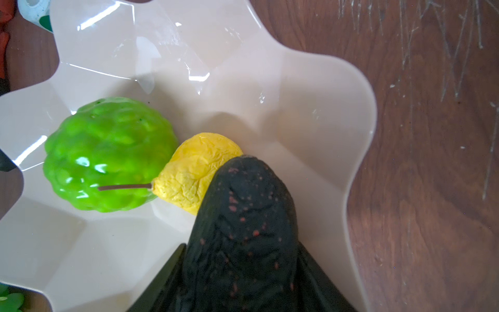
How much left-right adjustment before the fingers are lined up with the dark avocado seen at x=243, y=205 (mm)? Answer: Maybe 2 mm to the right.
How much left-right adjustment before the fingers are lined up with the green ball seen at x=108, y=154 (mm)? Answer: Maybe 70 mm to the left.
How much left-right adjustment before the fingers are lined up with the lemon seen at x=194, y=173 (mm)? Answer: Maybe 25 mm to the left.
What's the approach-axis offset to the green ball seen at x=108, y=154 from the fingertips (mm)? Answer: 24 mm along the approach axis.
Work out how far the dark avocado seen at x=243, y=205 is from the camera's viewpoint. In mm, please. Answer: About 70 mm from the camera.
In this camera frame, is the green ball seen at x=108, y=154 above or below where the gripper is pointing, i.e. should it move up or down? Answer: The gripper should go up.
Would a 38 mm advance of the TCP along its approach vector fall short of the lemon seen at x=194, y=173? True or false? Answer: False
